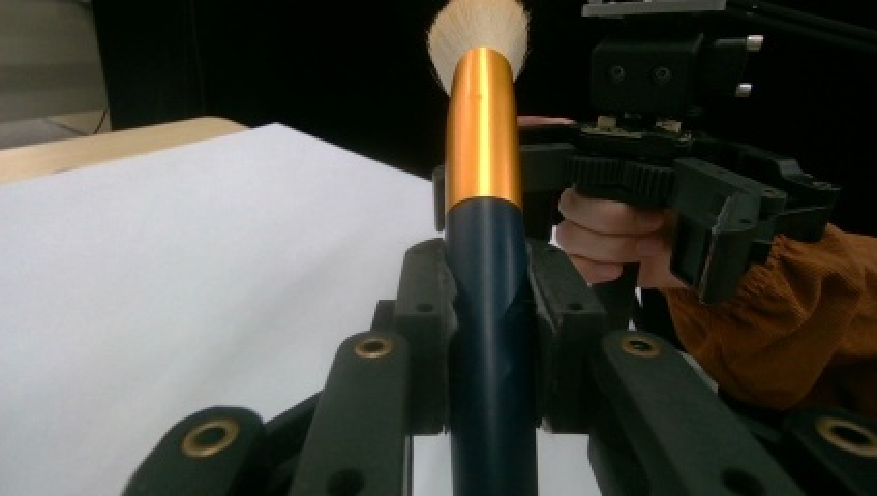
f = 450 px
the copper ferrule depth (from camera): 9.0 cm
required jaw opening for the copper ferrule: 1.5 cm
